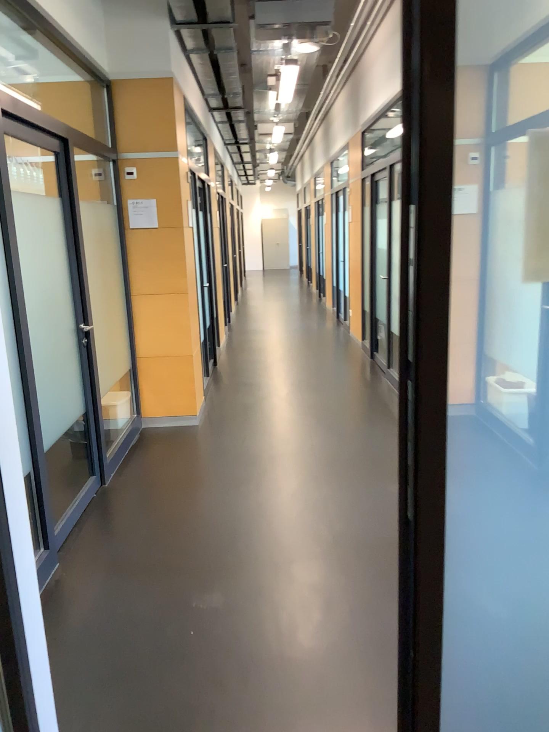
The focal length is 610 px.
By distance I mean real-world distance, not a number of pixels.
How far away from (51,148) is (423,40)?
235 centimetres

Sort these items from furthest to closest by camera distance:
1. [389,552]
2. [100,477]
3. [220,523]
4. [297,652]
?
[100,477] → [220,523] → [389,552] → [297,652]

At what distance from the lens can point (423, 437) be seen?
130cm

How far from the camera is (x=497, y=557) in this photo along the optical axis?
138 cm

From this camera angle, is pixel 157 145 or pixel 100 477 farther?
pixel 157 145

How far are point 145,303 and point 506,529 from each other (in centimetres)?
378

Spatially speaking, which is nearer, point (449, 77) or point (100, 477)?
point (449, 77)

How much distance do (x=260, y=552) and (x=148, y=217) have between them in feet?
8.96

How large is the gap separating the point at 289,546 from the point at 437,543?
1.77 meters

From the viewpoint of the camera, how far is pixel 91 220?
15.6 feet

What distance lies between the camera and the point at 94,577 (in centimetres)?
278

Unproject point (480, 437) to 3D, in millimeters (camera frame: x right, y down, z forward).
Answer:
(447, 172, 1313)

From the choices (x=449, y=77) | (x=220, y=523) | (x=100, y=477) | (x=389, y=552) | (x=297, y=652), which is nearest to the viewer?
(x=449, y=77)

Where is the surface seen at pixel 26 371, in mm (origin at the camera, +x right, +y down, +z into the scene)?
(-1035, 58, 2543)

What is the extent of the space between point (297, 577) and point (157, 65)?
3.67 meters

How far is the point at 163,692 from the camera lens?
81.7 inches

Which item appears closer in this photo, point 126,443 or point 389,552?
point 389,552

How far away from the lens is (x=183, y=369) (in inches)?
192

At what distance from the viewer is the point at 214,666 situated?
2184mm

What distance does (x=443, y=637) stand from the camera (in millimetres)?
1396

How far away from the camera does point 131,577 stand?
277 cm

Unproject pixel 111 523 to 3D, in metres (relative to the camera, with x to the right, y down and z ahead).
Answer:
(-0.88, 0.90, 3.31)

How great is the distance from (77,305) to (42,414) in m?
0.91
